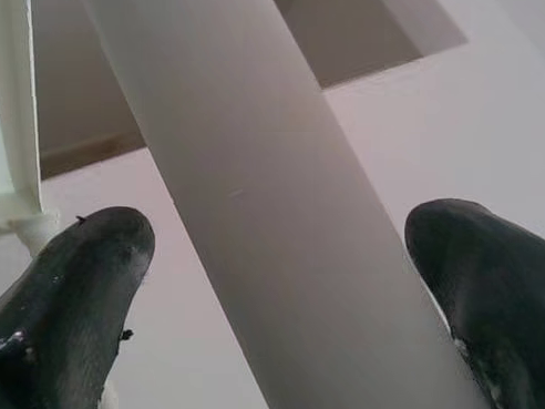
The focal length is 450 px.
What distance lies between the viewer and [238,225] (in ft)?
0.272

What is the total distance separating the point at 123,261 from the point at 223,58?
4.3 cm

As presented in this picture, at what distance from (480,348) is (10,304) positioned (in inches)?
2.84

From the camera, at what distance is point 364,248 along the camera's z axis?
8.4 cm

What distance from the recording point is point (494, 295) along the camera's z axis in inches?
2.87

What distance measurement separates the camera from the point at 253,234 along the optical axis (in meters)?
0.082

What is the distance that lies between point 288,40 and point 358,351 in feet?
0.202

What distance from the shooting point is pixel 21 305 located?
2.41 inches

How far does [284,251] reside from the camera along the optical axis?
81 mm

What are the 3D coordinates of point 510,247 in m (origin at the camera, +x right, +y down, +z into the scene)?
(0.037, 0.007, 0.073)

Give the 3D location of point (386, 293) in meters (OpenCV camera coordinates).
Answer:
(0.020, 0.016, 0.082)

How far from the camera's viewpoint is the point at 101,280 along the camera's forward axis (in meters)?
0.073

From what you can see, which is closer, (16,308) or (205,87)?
(16,308)

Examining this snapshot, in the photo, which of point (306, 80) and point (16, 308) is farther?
point (306, 80)

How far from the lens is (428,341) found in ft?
0.262

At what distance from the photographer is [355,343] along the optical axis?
0.253 feet

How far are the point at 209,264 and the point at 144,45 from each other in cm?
4.5

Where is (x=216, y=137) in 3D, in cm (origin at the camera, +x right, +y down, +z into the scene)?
(-1.1, -1.3, 8.5)

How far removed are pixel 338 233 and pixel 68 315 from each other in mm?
47

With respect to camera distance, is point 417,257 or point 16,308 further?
point 417,257

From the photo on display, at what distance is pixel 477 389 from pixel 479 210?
0.030 metres
